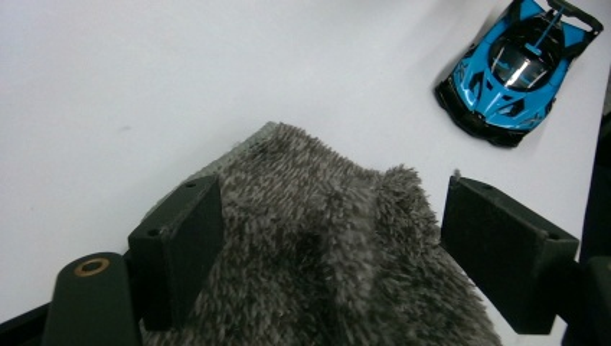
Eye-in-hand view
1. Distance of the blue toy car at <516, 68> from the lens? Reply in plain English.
About 8.4 in from the camera.
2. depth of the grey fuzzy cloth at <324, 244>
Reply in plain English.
The depth is 3.9 in.
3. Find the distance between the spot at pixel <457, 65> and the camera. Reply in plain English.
That's 8.4 in.
